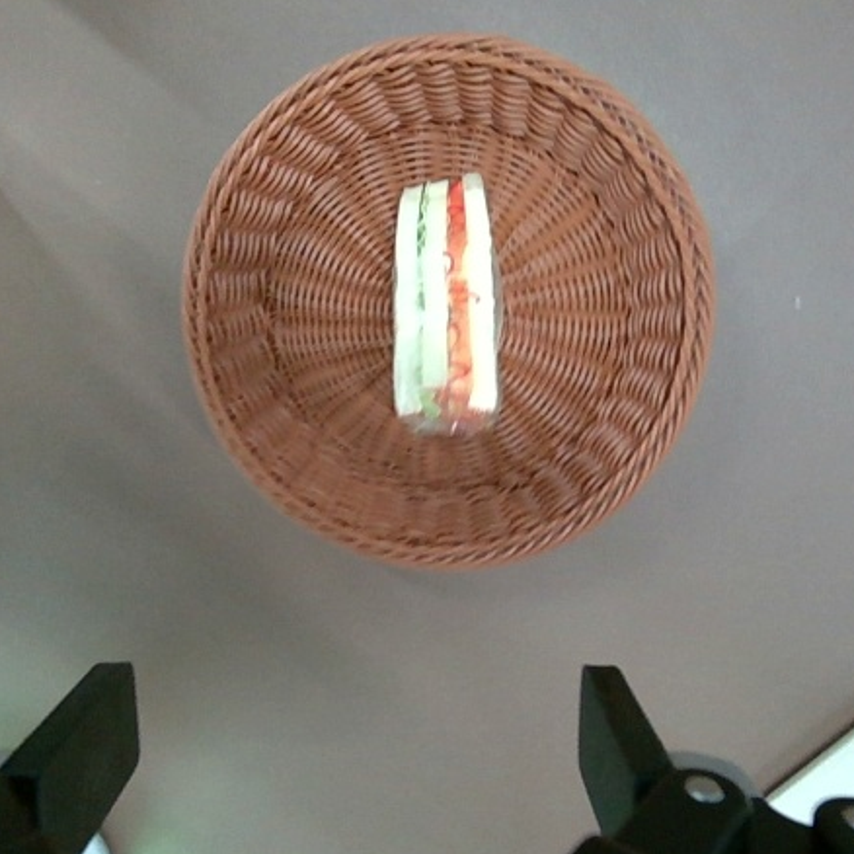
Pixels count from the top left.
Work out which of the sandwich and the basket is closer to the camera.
The sandwich.

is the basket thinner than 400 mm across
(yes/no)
yes

